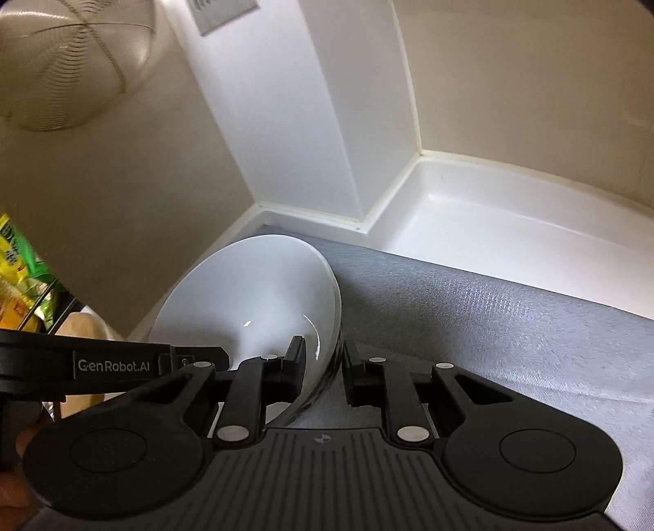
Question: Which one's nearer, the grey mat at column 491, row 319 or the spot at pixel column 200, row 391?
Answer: The spot at pixel column 200, row 391.

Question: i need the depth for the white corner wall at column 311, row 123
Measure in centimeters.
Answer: 23.7 centimeters.

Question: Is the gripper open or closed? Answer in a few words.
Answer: Partly open

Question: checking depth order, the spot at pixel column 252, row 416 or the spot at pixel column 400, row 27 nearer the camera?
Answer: The spot at pixel column 252, row 416.

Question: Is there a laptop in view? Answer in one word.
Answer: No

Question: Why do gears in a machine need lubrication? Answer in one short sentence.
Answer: Lubrication reduces friction and wear between the gear teeth.

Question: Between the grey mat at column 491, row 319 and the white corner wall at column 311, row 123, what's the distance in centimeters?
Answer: 22.0 centimeters.

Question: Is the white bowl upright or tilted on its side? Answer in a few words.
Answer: Tilted on its side

